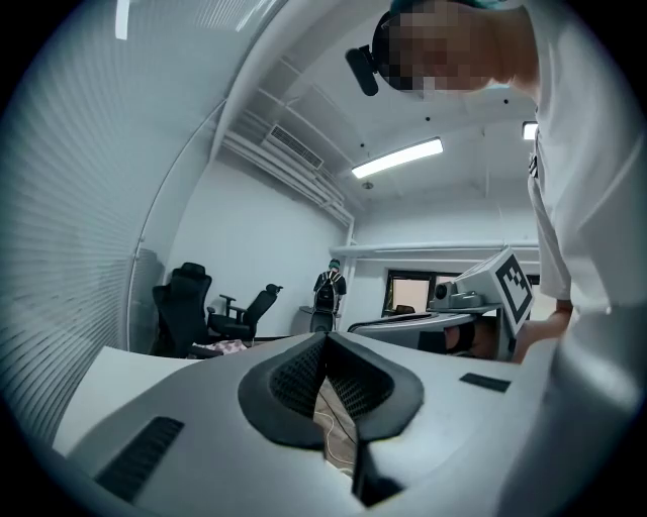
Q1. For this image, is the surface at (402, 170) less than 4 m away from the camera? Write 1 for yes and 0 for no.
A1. 1

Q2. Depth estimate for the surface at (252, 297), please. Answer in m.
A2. 2.303 m

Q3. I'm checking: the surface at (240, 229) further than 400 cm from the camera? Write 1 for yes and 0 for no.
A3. 0

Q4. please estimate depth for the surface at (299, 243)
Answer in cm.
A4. 297.7 cm

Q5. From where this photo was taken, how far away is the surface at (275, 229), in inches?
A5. 102.6 in

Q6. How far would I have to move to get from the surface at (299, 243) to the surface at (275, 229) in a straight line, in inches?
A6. 22.8 in

